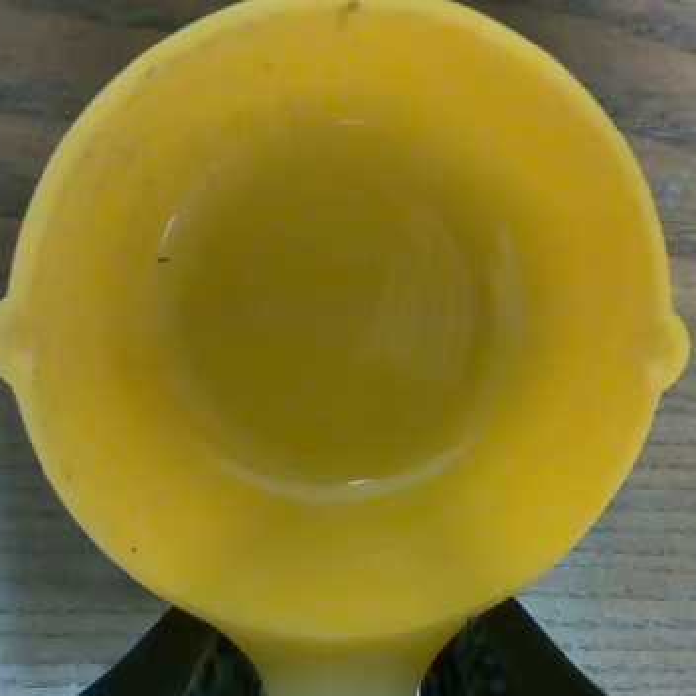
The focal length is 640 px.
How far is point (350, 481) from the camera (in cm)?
9.0
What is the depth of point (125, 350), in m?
0.079
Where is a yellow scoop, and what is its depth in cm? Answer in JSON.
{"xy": [337, 335], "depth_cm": 8.8}
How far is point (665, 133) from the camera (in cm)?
9.3
